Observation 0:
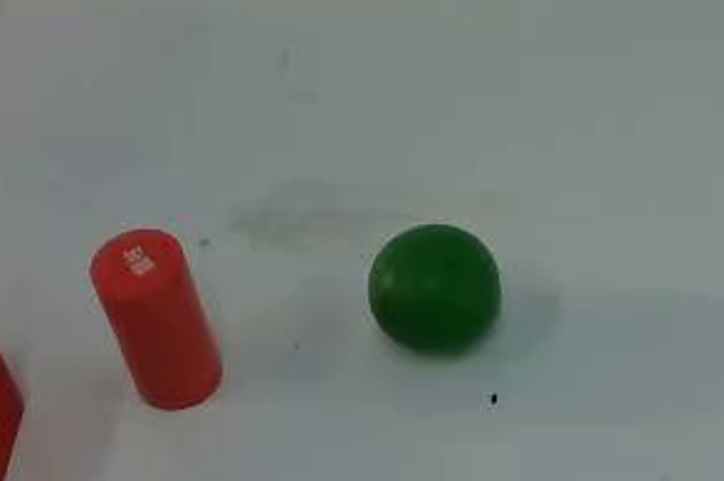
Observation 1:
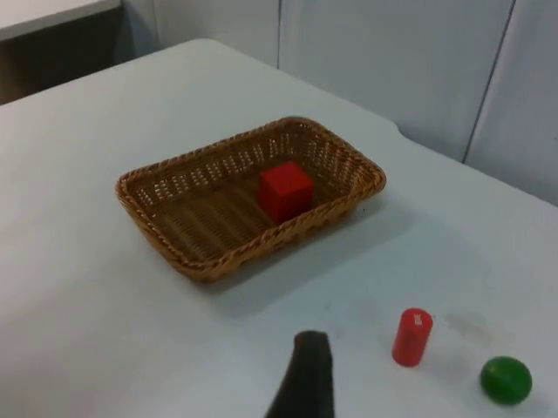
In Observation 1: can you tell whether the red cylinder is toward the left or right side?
right
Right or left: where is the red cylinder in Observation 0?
left
